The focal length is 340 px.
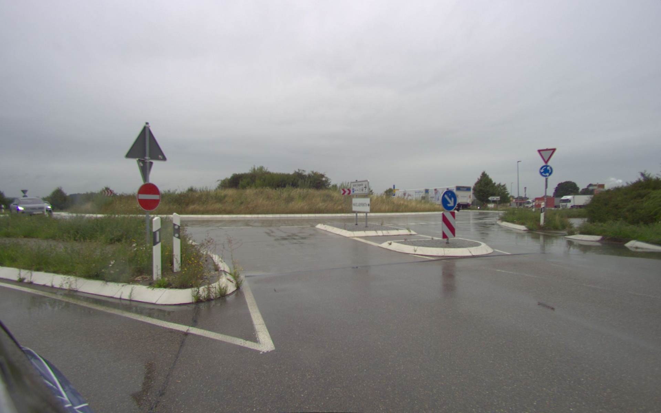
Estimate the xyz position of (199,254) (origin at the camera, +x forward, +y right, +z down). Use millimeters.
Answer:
(7060, -2592, 974)

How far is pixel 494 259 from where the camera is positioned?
832cm

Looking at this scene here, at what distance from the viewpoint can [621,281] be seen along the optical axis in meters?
5.96

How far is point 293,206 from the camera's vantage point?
27.0 meters

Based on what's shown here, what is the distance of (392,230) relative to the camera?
13.8 m

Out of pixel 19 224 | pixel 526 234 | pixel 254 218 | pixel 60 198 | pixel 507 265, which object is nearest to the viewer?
pixel 507 265

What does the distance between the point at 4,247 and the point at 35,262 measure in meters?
1.90

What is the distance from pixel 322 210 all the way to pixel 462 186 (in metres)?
29.6

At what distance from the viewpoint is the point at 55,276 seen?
660 cm

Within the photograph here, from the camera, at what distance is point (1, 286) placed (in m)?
6.46

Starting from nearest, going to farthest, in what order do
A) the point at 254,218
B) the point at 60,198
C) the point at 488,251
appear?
the point at 488,251 < the point at 254,218 < the point at 60,198

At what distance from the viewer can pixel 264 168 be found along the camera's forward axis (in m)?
53.9

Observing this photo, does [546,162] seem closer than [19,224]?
No

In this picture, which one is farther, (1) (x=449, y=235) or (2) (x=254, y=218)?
(2) (x=254, y=218)

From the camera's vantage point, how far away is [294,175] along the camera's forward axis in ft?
146

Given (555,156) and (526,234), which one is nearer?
(555,156)

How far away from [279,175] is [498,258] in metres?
36.3

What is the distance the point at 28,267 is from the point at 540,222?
62.9ft

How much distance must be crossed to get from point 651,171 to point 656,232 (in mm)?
11192

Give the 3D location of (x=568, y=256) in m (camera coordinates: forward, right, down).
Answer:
(13.08, 9.24, 1.89)

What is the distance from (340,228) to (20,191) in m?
58.9

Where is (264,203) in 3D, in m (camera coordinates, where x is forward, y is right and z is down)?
(27.18, -4.80, -0.12)

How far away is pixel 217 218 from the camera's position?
23645 mm
